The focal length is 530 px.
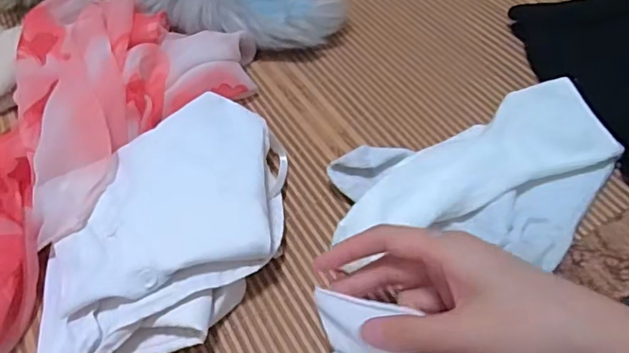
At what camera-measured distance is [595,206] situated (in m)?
0.411

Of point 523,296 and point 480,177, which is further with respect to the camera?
point 480,177

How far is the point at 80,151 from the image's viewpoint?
0.400 m

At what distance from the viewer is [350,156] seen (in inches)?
16.24

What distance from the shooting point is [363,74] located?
1.641 ft

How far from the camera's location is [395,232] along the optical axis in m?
0.313

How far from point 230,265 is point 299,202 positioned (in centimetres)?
9.2

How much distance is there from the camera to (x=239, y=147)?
39.3 cm

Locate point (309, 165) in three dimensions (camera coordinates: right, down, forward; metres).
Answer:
(-0.006, -0.010, 0.441)

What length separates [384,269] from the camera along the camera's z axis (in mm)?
330

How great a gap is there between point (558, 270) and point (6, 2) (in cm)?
60.4

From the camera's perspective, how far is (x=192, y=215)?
1.174 feet

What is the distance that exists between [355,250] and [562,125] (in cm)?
20.6

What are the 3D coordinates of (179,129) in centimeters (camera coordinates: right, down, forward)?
(-10.8, -3.7, 40.8)

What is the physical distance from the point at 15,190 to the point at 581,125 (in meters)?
0.423

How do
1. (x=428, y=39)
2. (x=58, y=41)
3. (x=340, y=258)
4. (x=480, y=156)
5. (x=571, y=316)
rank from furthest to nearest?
(x=428, y=39), (x=58, y=41), (x=480, y=156), (x=340, y=258), (x=571, y=316)

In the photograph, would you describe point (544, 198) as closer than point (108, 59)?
Yes

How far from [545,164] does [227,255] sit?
23.8 centimetres

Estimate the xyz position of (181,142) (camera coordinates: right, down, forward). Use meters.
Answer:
(-0.102, -0.026, 0.395)

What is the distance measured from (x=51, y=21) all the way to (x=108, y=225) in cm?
27.5

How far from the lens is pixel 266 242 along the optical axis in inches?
13.85

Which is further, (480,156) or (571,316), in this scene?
(480,156)

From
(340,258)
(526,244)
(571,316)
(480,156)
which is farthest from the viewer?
(480,156)
